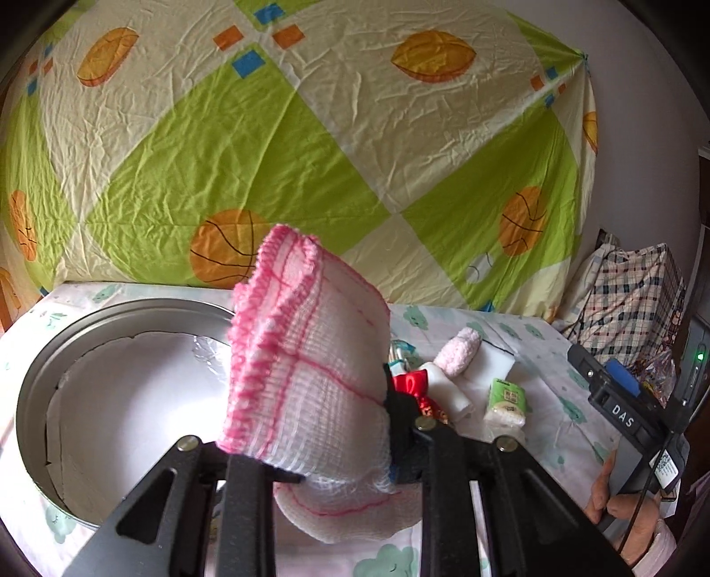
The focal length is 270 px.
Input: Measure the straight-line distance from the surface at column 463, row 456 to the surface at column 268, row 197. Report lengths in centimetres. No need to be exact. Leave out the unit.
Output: 38
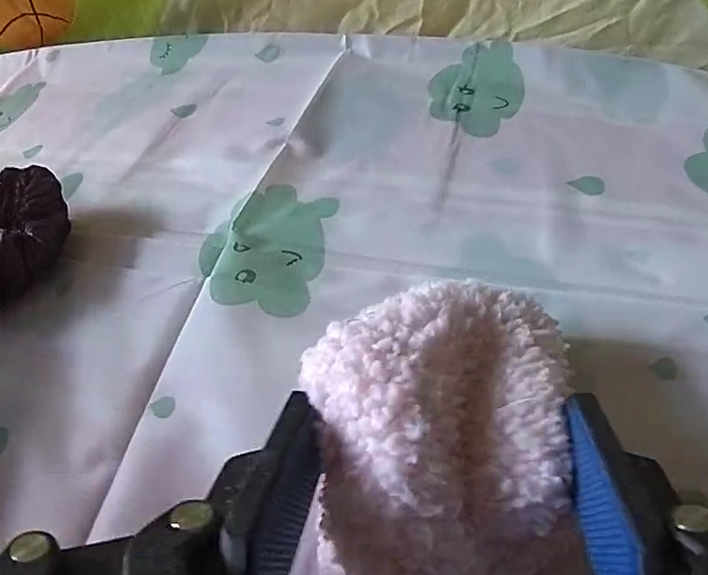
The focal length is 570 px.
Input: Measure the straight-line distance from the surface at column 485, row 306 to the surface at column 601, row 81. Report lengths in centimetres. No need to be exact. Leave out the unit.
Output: 17
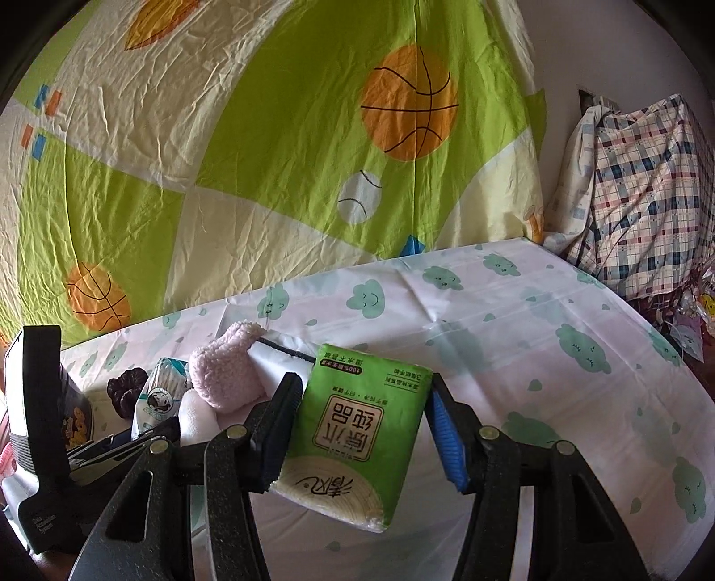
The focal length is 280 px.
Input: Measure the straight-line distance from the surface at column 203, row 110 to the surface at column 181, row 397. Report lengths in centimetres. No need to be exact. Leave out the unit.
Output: 30
